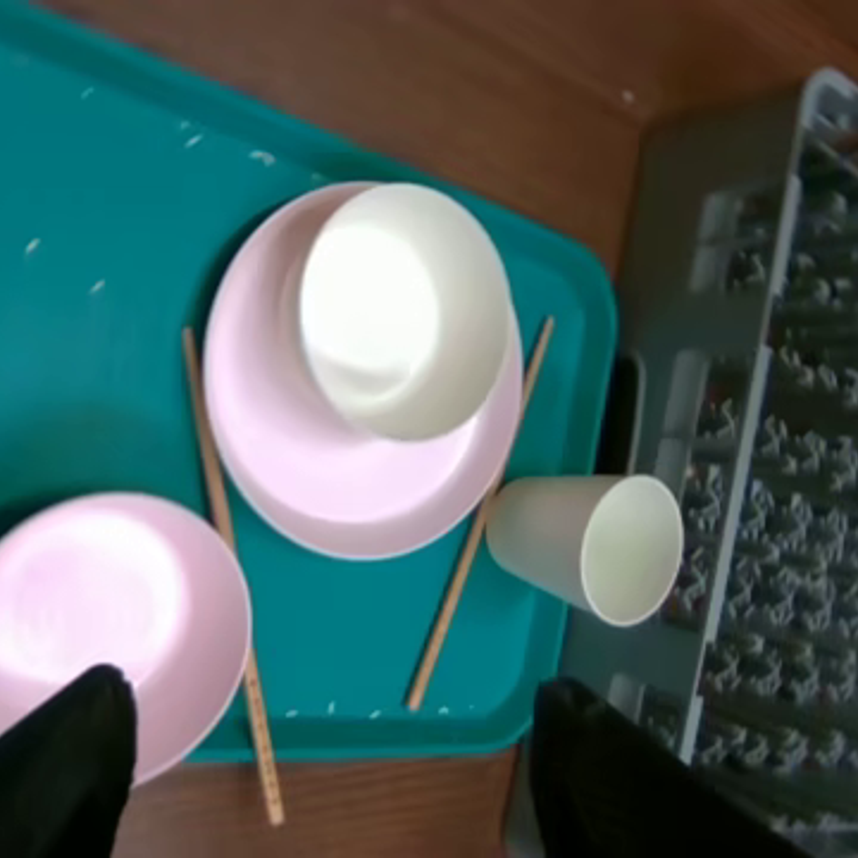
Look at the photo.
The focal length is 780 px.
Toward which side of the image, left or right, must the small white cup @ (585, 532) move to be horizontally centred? Left
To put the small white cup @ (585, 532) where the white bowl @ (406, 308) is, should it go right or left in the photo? Left
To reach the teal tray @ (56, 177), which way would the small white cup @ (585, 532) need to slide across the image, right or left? Left
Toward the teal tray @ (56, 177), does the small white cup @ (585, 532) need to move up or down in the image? Up
